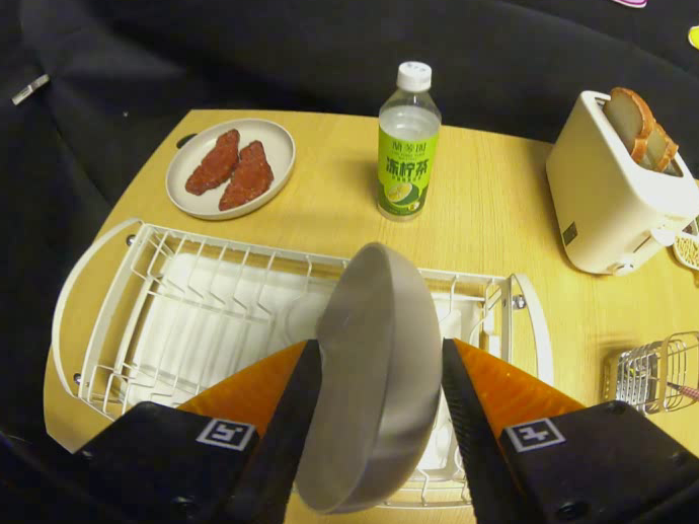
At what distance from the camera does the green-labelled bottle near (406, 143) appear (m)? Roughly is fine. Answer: 0.30 m
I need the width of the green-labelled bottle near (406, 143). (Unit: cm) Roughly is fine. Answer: 6 cm
